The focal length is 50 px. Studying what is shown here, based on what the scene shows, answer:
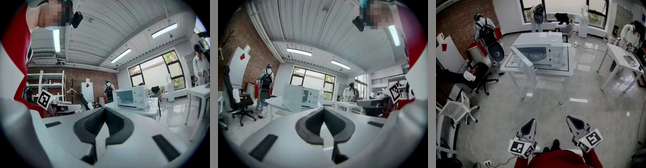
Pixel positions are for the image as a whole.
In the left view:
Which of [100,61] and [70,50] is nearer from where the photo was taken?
[70,50]

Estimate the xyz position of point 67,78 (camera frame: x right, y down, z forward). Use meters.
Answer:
(-1.948, -0.270, 2.205)

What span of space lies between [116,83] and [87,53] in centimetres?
300.4

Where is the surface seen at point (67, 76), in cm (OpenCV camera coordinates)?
(-196.2, -34.1, 221.7)

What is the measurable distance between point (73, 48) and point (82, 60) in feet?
3.050

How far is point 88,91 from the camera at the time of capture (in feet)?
6.950

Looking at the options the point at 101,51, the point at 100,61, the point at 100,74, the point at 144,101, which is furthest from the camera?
the point at 100,74

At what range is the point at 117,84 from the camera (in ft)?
13.625

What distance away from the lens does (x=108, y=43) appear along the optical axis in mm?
1696

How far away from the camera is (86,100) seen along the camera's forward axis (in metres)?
1.996

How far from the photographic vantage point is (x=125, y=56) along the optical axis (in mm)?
2654

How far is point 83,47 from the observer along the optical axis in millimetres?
1702

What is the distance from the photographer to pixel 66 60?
1946 mm

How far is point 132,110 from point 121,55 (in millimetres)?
2249

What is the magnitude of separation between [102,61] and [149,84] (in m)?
3.208

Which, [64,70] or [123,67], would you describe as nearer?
[64,70]

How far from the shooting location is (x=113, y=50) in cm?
200.6
